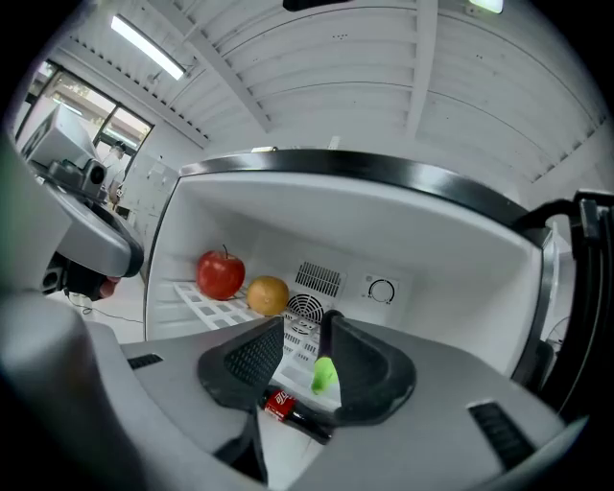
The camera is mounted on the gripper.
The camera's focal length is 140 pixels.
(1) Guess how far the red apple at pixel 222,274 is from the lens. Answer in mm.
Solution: Around 189 millimeters.
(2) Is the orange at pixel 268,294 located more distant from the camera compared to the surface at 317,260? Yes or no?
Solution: No
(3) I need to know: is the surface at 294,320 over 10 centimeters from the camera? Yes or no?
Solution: Yes
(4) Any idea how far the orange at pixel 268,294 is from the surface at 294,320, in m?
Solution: ~0.080 meters
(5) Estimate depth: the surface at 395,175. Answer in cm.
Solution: 6.5 centimeters, roughly.
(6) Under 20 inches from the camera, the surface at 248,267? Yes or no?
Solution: Yes
